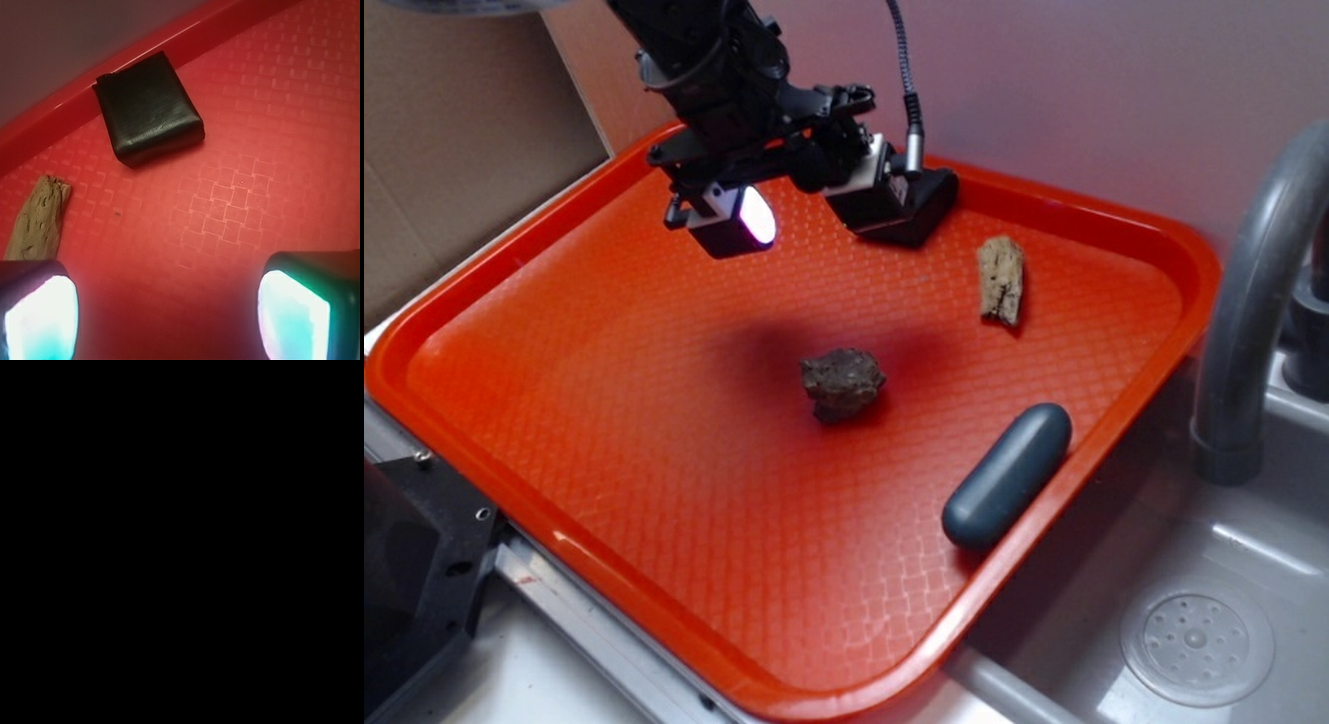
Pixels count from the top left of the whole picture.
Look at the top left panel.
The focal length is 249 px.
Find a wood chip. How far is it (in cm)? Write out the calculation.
Pixel: (38, 220)
Endpoints: (18, 214), (62, 227)
Size in the image = √((62 − 18)² + (227 − 214)²) = 46 px
Actual size ≈ 2.5 cm
Depth = focal length × actual size ÷ size in the image = 249 × 2.5 ÷ 46 = 13.5 cm
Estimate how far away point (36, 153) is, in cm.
14.6
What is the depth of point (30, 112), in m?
0.139
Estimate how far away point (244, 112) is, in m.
0.125
